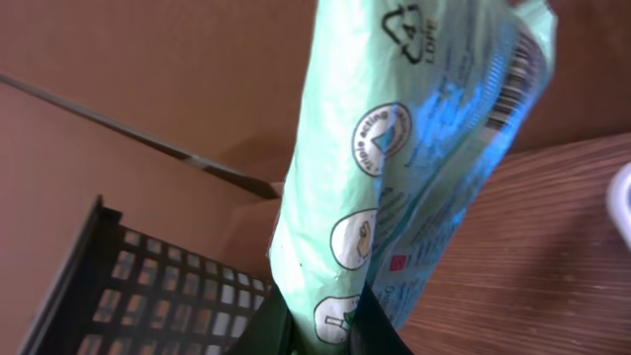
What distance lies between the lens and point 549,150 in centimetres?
27.3

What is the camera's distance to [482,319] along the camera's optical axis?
0.261m

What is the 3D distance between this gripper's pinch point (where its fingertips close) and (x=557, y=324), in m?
0.223

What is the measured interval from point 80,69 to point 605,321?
0.596m

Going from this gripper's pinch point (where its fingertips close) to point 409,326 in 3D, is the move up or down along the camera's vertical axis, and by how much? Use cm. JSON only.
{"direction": "down", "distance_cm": 11.1}

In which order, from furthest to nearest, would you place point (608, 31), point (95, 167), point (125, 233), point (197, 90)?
point (95, 167), point (197, 90), point (125, 233), point (608, 31)

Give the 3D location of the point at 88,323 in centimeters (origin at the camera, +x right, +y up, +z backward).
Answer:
(-19.5, -12.4, -27.0)

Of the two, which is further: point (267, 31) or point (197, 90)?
point (197, 90)

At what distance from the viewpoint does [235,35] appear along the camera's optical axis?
0.269 m

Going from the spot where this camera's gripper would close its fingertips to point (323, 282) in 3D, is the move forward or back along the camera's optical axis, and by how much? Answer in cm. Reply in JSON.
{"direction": "back", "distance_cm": 3.1}

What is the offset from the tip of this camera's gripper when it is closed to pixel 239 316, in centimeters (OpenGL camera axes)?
(-8.6, -12.1, -26.3)

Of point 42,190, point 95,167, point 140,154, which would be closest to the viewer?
point 42,190

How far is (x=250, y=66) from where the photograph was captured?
30.8cm

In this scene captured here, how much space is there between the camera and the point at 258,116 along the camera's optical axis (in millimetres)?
421

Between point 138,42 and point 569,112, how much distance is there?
38.8 cm

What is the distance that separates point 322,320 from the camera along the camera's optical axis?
66 mm

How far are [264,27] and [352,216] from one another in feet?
0.755

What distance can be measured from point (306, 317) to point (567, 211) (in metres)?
0.264

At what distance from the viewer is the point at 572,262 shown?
0.229 m

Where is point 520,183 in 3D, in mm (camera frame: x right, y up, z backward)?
(179, -5, -280)

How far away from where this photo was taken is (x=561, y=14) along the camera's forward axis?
0.172 meters

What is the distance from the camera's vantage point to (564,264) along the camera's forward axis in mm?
232

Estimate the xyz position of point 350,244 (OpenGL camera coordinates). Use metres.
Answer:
(0.007, -0.013, -0.063)

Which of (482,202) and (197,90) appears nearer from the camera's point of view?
(482,202)

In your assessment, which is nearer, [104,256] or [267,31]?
[267,31]

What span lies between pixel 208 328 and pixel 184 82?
0.907ft
